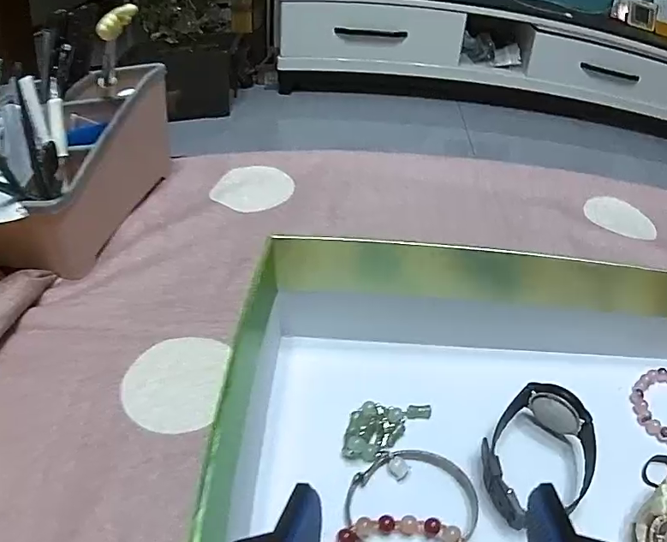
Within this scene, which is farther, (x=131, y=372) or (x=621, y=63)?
(x=621, y=63)

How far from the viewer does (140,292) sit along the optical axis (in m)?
0.345

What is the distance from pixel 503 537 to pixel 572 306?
0.134 m

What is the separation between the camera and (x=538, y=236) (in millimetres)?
399

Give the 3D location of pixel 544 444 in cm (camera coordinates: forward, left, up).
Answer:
(24.9, -11.0, -9.0)

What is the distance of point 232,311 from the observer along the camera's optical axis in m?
0.330

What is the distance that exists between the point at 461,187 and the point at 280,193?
6.14 inches

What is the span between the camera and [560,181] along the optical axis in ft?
1.540

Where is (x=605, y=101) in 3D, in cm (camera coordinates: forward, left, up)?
(167.0, -95.1, 65.9)

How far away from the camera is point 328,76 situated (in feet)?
5.830

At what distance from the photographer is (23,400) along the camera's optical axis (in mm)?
275

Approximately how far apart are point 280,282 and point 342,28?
1.564m

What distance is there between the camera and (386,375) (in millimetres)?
286

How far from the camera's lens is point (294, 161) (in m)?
0.480

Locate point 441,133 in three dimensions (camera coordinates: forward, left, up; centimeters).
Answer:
(159.2, -32.3, 43.9)

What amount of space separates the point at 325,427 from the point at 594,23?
183.7cm

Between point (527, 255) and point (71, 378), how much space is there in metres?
0.270

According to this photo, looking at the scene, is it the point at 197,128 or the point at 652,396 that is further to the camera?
the point at 197,128

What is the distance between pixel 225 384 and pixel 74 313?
0.195 meters

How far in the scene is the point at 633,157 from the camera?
5.208ft

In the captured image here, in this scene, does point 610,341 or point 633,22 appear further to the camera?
point 633,22
